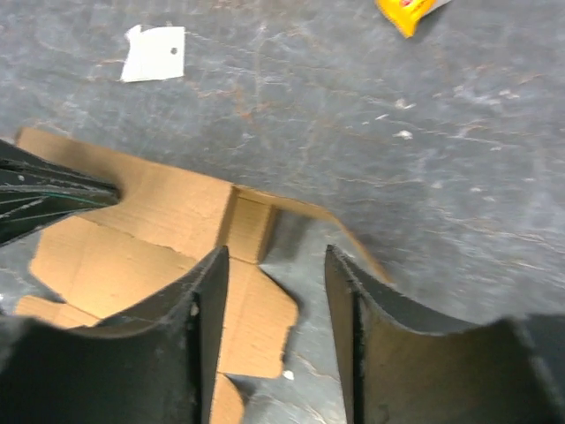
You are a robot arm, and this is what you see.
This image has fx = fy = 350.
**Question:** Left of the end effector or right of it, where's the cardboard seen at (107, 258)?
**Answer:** left

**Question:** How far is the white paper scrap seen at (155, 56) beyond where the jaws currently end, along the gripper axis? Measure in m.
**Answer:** 0.251 metres

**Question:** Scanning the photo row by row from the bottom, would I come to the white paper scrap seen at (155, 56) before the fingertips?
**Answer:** no

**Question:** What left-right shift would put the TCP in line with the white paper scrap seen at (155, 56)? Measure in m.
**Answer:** left by 0.117 metres

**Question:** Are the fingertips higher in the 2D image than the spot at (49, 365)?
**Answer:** yes

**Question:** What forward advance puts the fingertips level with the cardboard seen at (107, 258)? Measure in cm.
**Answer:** 9.0 centimetres

